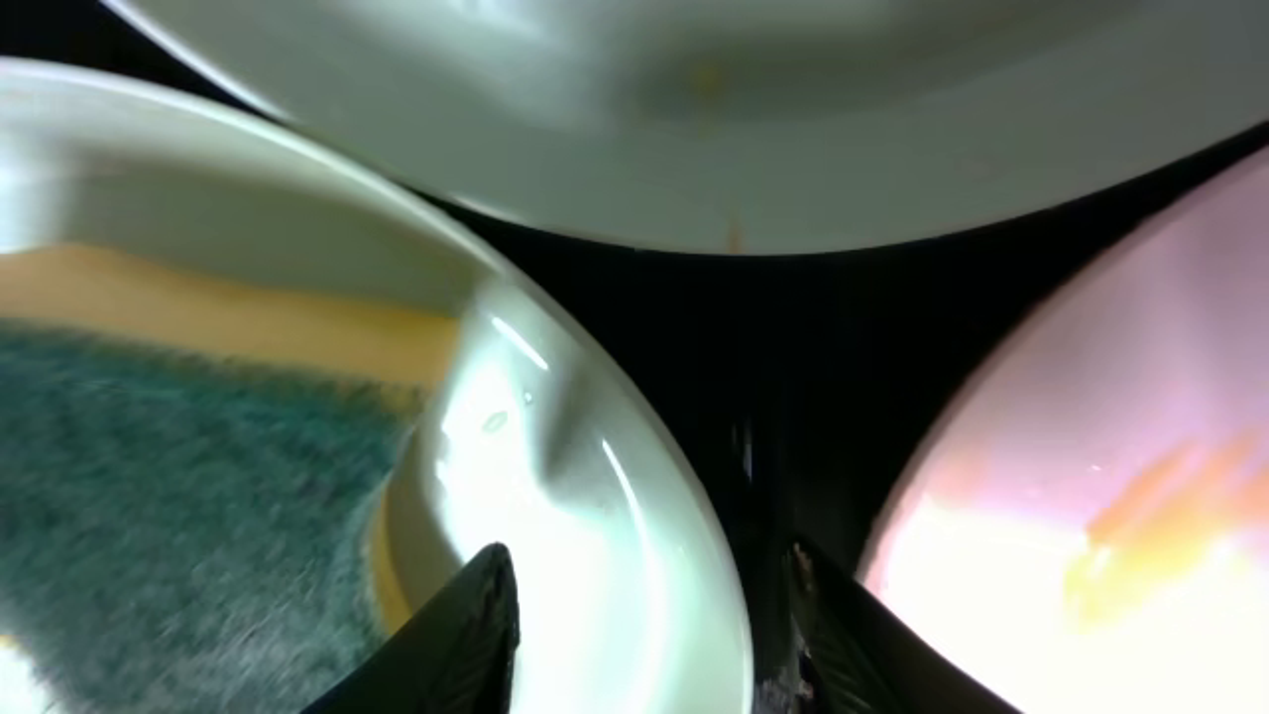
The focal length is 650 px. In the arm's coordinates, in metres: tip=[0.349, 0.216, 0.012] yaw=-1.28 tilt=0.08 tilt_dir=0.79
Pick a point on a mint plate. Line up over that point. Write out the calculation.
Mint plate: pixel (597, 518)
Going straight down, the gripper lands at: (631, 523)
Gap right in the image ≈ -0.006 m
Gap up in the image ≈ 0.001 m
Image right, in the arm's axes = (cos(yaw), sin(yaw)) = (cos(-1.28), sin(-1.28)) = (0.287, -0.958)
Image up, in the arm's axes = (-sin(yaw), cos(yaw)) = (0.958, 0.287)
Move = gap right * image right + gap up * image up = -0.006 * (0.287, -0.958) + 0.001 * (0.958, 0.287) = (-0.001, 0.006) m
New position = tip + move = (0.349, 0.216) + (-0.001, 0.006) = (0.348, 0.222) m
Distance to move = sqrt((-0.001)^2 + 0.006^2) = 0.006 m
Lined up before moving (within 0.02 m)? 0.006 < 0.02, so yes
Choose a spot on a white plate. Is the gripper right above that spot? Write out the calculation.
White plate: pixel (1071, 476)
Going straight down, the gripper lands at: (631, 523)
Gap right in the image ≈ 0.065 m
Gap up in the image ≈ 0.016 m
Image right, in the arm's axes = (cos(yaw), sin(yaw)) = (cos(-1.28), sin(-1.28)) = (0.287, -0.958)
Image up, in the arm's axes = (-sin(yaw), cos(yaw)) = (0.958, 0.287)
Move = gap right * image right + gap up * image up = 0.065 * (0.287, -0.958) + 0.016 * (0.958, 0.287) = (0.034, -0.058) m
New position = tip + move = (0.349, 0.216) + (0.034, -0.058) = (0.383, 0.158) m
Distance to move = sqrt(0.034^2 + (-0.058)^2) = 0.067 m
Lined up (within 0.02 m)? 0.067 >= 0.02, so no
